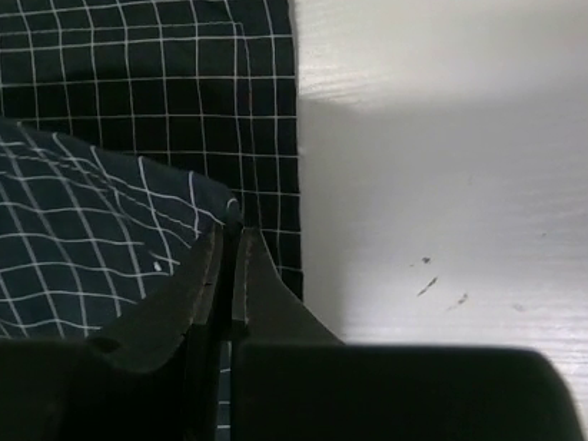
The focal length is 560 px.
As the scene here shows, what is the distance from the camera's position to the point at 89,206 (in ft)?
0.81

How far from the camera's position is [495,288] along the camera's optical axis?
23.5cm

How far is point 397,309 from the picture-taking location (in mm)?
247

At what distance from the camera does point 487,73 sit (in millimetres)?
212

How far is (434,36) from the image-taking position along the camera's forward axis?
21.2 centimetres

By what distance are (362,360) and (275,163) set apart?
0.20 meters

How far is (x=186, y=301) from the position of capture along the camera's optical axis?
0.10 meters

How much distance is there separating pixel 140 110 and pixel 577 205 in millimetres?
180

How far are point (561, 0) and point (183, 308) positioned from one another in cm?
18.2

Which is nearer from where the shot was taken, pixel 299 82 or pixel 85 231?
pixel 299 82

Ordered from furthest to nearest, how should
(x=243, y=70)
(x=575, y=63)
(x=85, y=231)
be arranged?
(x=85, y=231)
(x=243, y=70)
(x=575, y=63)

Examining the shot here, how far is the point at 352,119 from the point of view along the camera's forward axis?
0.23 meters

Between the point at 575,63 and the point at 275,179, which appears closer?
the point at 575,63

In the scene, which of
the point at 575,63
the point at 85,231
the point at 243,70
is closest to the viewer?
the point at 575,63

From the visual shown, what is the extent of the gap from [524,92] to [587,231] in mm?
58

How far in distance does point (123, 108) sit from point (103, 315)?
0.10 m

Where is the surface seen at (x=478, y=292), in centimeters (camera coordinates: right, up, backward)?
(7.5, -2.9, -23.7)

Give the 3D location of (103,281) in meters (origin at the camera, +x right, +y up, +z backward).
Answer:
(-0.089, -0.028, -0.260)

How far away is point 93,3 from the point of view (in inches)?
9.27

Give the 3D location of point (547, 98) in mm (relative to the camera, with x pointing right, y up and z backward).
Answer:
(93, 45, -210)

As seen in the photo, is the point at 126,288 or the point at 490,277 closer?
the point at 490,277

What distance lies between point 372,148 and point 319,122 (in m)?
0.02

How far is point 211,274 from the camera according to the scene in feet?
0.36
